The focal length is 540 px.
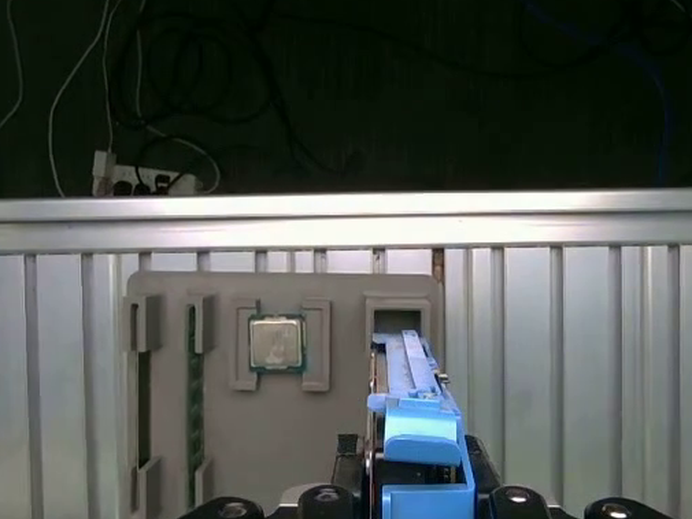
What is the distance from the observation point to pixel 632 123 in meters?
1.147

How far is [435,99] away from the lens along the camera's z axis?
1.176 meters

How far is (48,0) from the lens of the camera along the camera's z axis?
4.109ft

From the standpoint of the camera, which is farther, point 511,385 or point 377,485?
point 511,385

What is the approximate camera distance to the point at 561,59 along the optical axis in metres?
1.153

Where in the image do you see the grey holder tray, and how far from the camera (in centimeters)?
(217, 463), 36.9 centimeters

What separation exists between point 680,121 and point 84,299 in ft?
4.056

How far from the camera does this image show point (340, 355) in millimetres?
360

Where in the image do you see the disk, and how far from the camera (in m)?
(417,427), 0.132 m

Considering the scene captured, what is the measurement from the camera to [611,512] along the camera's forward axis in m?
0.102

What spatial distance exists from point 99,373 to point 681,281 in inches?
15.85

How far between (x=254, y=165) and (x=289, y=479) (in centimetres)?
93.3

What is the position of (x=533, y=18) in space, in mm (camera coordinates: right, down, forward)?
(413, -531, 1153)

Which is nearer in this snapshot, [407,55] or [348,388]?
[348,388]

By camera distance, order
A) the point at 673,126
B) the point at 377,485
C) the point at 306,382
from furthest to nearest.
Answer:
the point at 673,126 → the point at 306,382 → the point at 377,485

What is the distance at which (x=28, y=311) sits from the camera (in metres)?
0.384

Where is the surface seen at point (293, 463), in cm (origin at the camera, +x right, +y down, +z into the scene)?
(-3.4, 13.6, 36.6)

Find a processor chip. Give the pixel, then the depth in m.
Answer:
[277, 345], 0.352 m

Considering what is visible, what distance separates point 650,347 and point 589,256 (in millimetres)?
75

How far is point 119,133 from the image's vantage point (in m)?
1.241
